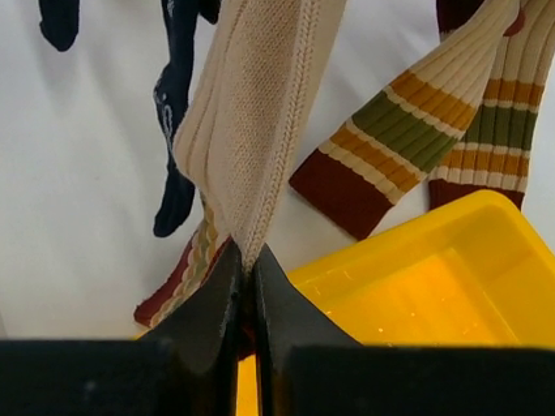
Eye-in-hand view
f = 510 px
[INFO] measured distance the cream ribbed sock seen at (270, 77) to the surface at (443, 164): 0.327 m
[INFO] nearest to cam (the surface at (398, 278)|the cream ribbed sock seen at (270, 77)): the cream ribbed sock seen at (270, 77)
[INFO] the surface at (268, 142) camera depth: 0.125 m
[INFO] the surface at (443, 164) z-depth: 0.419 m
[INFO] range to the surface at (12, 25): 0.416 m
